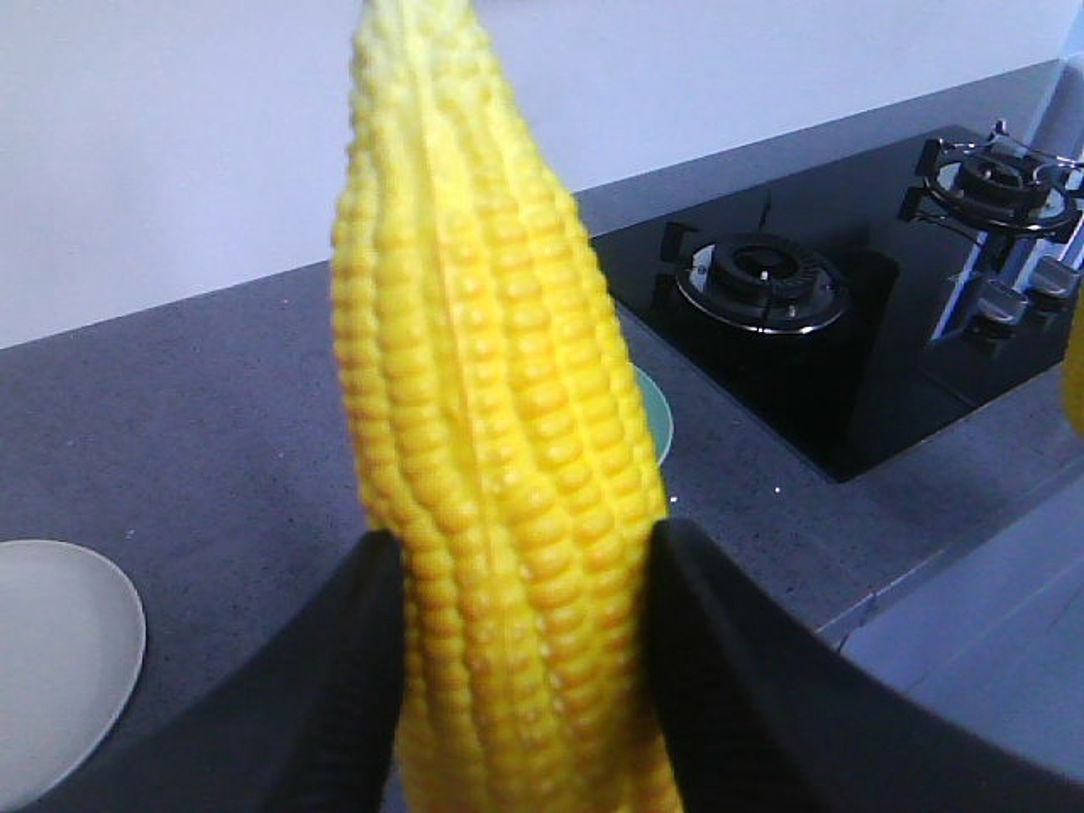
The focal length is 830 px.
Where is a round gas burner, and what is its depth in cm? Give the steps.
Location: (763, 283)
Opposite edges: (693, 260), (845, 311)
Span in pixels = sqrt((845 - 693)^2 + (311 - 260)^2) = 160 px
True span: about 15.7 cm
Distance from the camera = focal length * true span / span in pixels = 830 * 15.7 / 160 = 81.4 cm
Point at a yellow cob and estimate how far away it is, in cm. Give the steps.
Location: (502, 441)
Opposite edges: (352, 431), (635, 388)
Span in pixels = sqrt((635 - 352)^2 + (431 - 388)^2) = 286 px
True span: about 4.0 cm
Distance from the camera = focal length * true span / span in pixels = 830 * 4.0 / 286 = 11.6 cm
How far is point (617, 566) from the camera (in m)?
0.11
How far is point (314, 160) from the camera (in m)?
0.79
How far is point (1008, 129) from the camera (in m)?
1.19
